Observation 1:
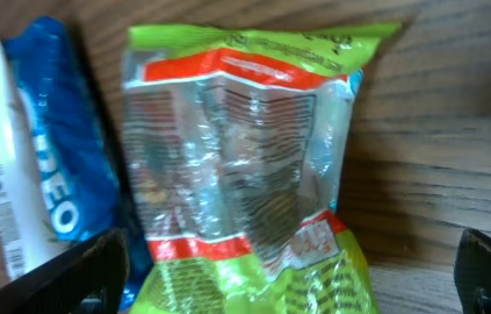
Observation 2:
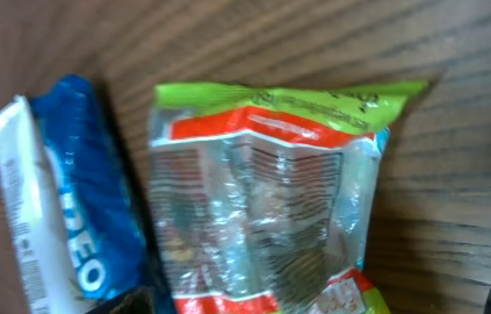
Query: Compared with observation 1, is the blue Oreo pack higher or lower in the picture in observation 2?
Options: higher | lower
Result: lower
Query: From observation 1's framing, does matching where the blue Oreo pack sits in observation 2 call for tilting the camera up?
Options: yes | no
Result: yes
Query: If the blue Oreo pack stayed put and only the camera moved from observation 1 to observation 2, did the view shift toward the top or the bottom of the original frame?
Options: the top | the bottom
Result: the top
